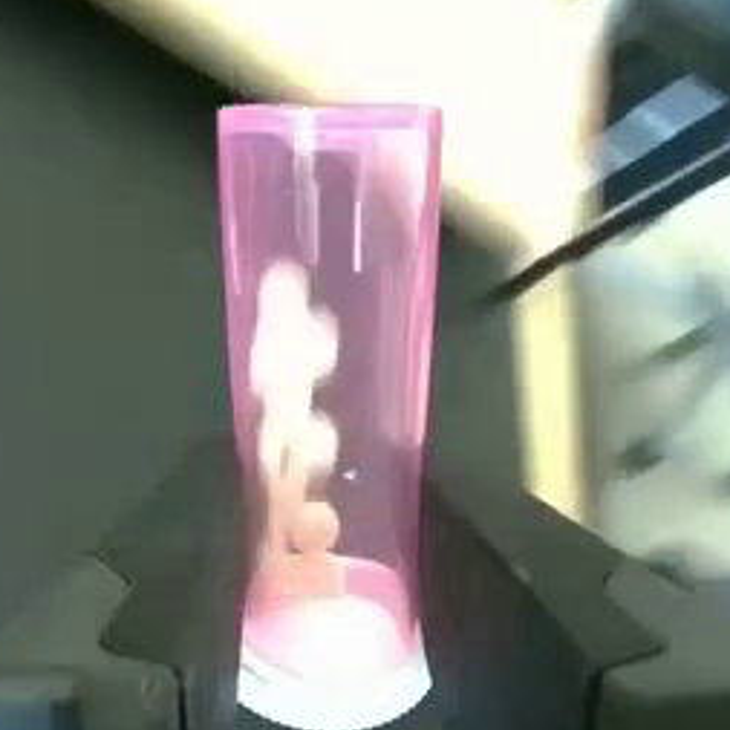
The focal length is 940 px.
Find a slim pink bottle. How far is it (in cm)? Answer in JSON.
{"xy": [327, 165], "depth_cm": 8.5}
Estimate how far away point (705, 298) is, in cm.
192.5
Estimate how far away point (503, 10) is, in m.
0.47
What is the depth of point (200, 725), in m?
0.07
